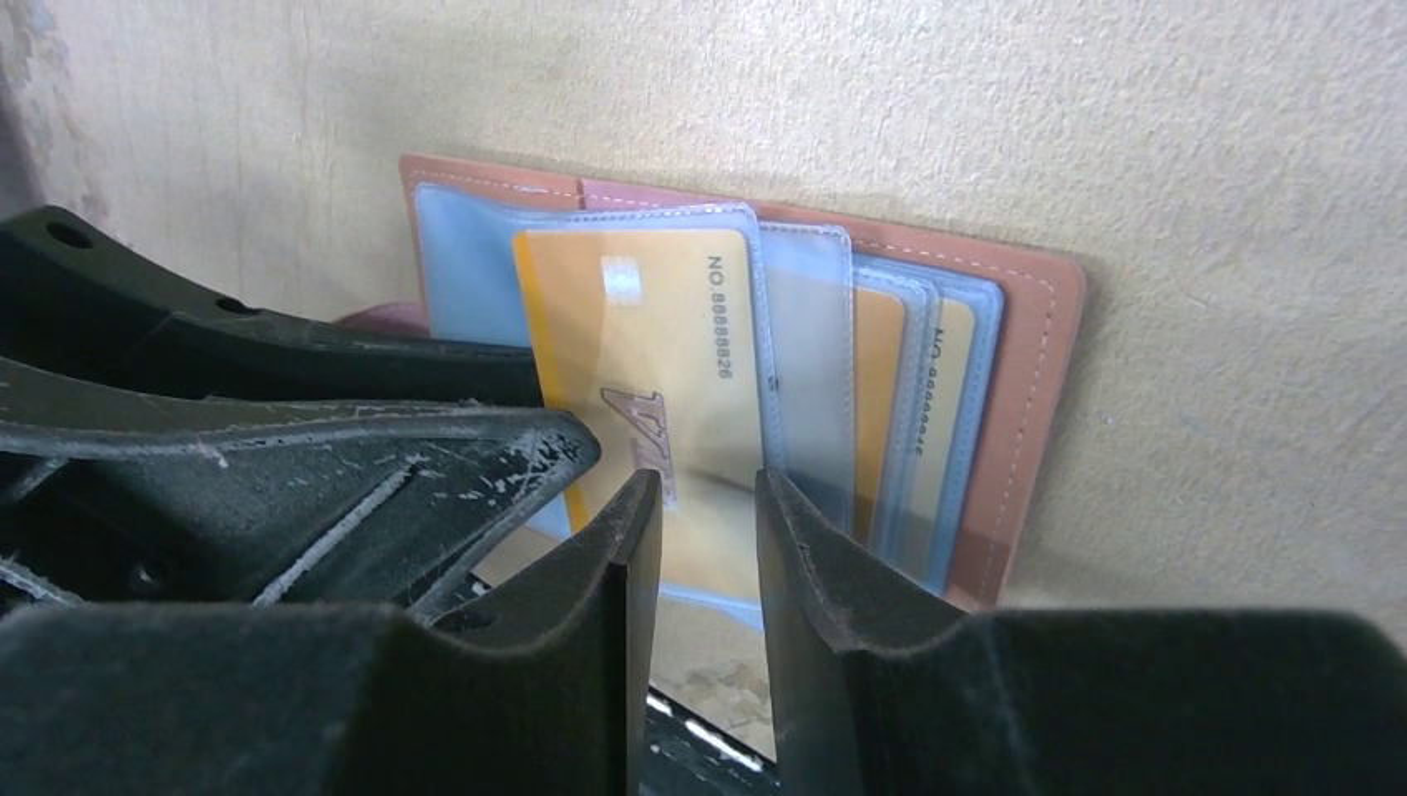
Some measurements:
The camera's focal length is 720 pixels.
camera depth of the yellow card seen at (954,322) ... 0.12 metres
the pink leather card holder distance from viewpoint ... 0.11 metres
